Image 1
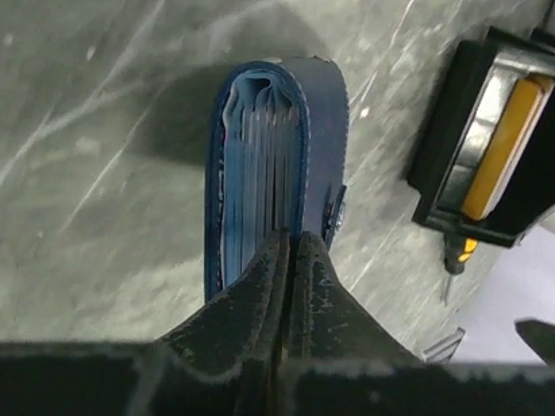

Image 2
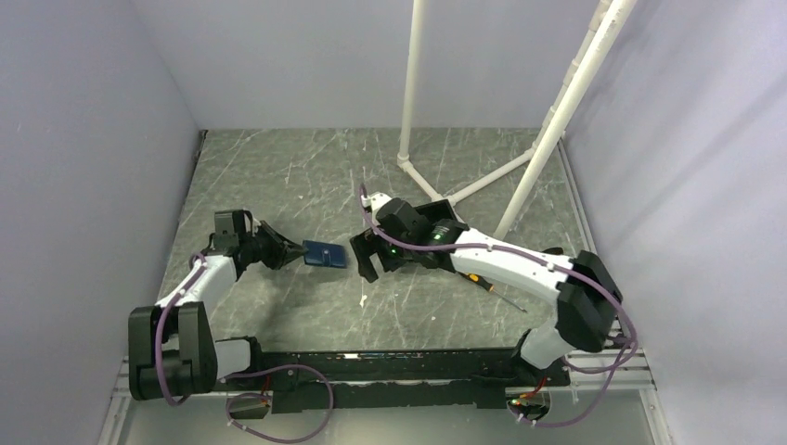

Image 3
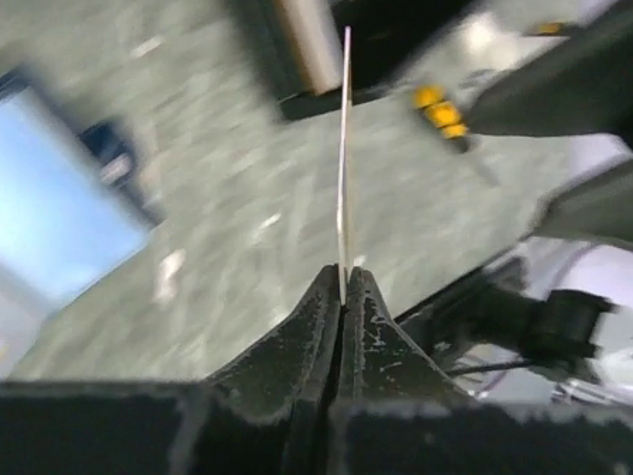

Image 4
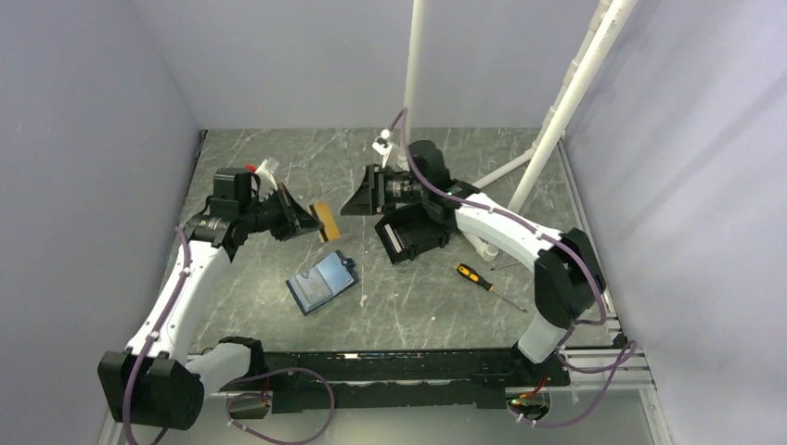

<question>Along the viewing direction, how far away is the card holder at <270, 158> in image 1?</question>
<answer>Roughly 6.5 in</answer>
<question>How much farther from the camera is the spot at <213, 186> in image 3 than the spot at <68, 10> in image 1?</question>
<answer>9.2 in</answer>
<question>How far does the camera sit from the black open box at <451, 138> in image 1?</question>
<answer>Roughly 13.0 in</answer>
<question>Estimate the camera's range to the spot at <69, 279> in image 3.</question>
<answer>Roughly 12.3 in</answer>
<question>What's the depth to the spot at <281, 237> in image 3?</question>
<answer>Roughly 17.1 in</answer>
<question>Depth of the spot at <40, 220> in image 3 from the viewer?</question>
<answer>Roughly 11.5 in</answer>
